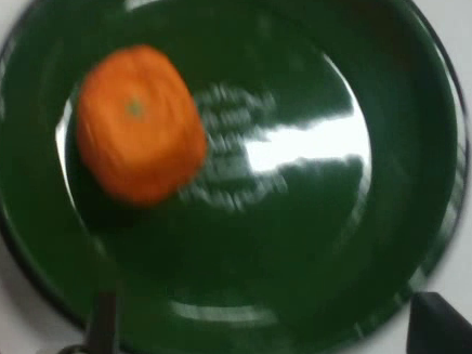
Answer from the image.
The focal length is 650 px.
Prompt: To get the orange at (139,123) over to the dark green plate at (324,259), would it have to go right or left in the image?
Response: right

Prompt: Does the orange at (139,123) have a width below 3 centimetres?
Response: no

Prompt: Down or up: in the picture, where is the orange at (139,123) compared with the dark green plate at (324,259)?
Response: up

